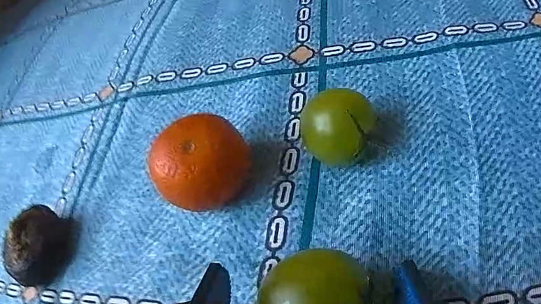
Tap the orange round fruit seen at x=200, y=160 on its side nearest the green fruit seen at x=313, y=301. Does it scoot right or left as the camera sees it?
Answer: Left
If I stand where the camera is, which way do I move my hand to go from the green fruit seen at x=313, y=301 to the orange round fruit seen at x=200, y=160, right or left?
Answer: Left
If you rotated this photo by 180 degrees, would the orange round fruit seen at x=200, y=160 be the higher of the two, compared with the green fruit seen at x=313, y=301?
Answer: No
